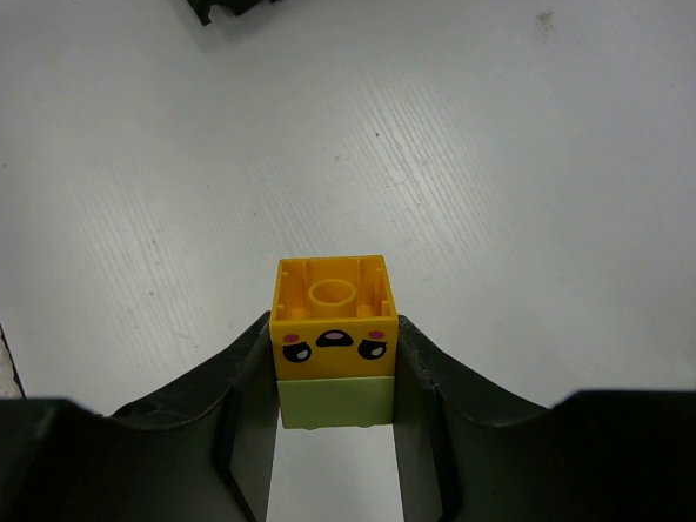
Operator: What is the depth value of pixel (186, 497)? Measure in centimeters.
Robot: 6 cm.
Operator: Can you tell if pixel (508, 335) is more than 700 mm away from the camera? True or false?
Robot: False.
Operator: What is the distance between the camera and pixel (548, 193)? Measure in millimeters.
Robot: 309 mm.
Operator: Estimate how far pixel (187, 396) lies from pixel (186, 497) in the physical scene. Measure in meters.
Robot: 0.02 m.
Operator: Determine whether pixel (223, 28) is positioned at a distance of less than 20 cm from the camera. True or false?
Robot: False.
